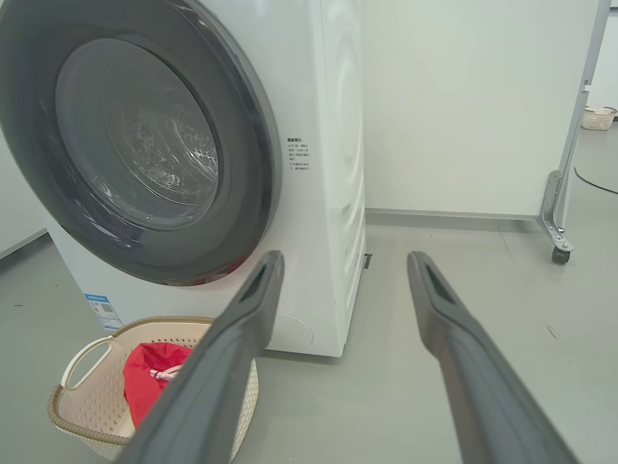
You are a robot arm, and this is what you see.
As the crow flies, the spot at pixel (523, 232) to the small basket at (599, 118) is 191.2 cm.
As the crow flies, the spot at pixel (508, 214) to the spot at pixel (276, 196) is 89.6 cm.
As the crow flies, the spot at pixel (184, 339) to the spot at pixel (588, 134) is 283.1 cm.
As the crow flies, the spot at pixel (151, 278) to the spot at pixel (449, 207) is 90.7 cm.
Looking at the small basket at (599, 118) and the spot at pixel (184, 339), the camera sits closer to the spot at pixel (184, 339).
